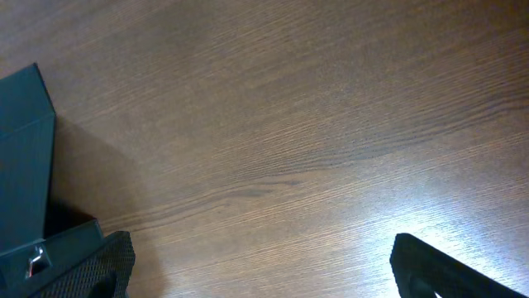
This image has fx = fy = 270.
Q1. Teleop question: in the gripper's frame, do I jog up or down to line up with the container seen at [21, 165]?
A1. Shift down.

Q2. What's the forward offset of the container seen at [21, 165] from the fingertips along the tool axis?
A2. 25.3 cm along the approach axis.

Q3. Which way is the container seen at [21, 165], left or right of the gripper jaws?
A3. Going by the photo, left.

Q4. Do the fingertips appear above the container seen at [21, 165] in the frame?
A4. No.

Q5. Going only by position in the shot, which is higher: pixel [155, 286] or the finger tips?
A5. In the shot, the finger tips appear higher than pixel [155, 286].

